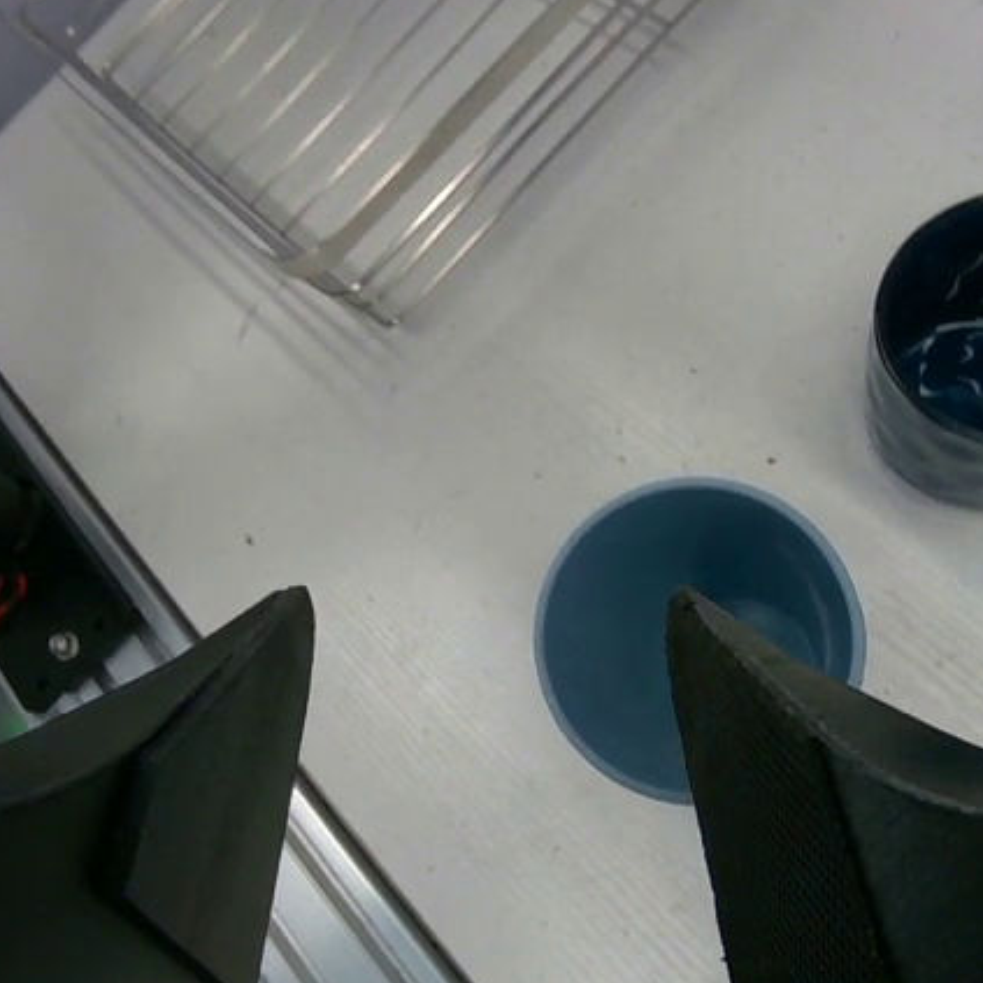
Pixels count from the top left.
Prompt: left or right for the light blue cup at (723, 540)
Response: right

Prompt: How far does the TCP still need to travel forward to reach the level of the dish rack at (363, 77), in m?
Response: 0.414

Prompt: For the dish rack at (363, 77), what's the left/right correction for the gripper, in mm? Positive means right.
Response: -71

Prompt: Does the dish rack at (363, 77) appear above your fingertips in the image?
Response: yes

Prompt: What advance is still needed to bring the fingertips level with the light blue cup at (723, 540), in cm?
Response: 7.1

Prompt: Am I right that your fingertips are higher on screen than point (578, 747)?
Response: yes

